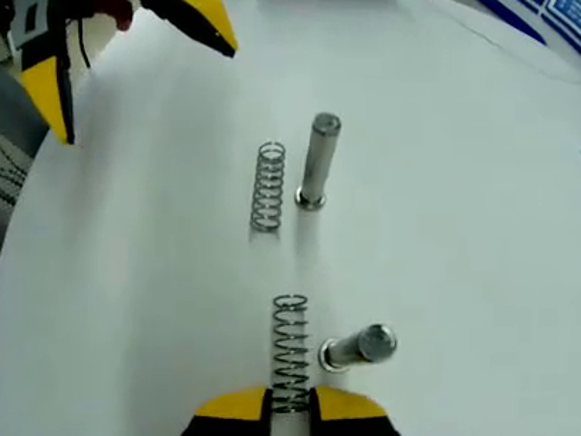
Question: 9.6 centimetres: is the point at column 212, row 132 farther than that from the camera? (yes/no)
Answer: yes

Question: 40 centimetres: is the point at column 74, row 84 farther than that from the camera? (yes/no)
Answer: no

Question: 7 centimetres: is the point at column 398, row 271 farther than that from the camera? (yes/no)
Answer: yes

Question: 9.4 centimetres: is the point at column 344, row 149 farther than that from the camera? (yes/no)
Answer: yes

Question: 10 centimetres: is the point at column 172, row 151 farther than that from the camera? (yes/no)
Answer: yes

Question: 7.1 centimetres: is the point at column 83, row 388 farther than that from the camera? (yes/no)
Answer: yes

